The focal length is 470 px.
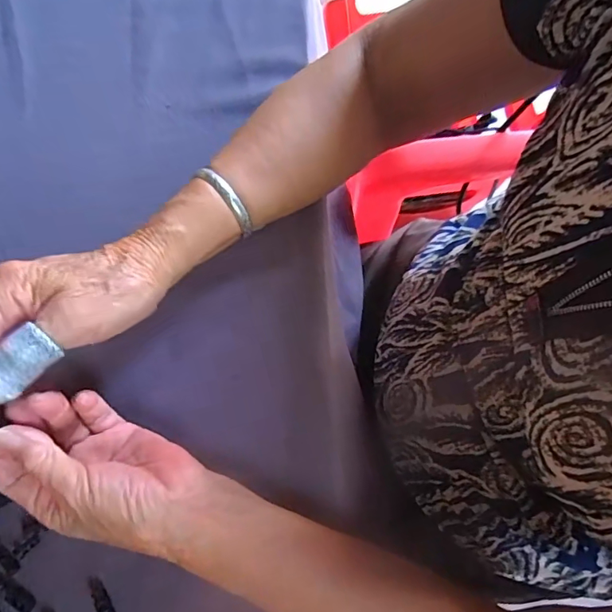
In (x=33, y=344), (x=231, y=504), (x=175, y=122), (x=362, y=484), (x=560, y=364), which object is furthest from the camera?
(x=175, y=122)

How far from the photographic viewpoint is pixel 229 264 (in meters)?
0.36

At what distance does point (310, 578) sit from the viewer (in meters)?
0.26

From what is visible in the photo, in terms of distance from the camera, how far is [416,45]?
31.8 cm

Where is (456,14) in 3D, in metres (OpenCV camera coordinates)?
(0.093, -0.176, 0.302)

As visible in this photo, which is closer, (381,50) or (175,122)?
(381,50)

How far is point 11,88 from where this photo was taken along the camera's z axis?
1.434 ft

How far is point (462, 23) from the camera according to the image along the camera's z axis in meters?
0.30

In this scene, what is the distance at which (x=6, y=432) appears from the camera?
10.27 inches

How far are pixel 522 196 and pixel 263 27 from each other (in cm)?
29.4

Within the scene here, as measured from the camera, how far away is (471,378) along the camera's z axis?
303 millimetres

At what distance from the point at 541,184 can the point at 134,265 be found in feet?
0.77

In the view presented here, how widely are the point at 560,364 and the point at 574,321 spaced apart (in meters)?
0.02

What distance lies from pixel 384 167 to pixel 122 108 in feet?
0.76

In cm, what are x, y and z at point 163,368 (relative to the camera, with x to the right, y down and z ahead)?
(-10.2, 4.6, 34.2)

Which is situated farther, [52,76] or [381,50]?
[52,76]

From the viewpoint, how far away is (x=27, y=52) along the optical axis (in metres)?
0.45

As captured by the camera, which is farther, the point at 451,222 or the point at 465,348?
the point at 451,222

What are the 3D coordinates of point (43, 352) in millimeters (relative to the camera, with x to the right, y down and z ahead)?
(-138, 25, 254)

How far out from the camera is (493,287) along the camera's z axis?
0.30 meters

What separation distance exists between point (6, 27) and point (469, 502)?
56.9 centimetres

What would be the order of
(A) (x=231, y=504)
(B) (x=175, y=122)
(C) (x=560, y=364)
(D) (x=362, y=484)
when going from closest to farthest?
(C) (x=560, y=364), (A) (x=231, y=504), (D) (x=362, y=484), (B) (x=175, y=122)

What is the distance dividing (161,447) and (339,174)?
0.23 metres
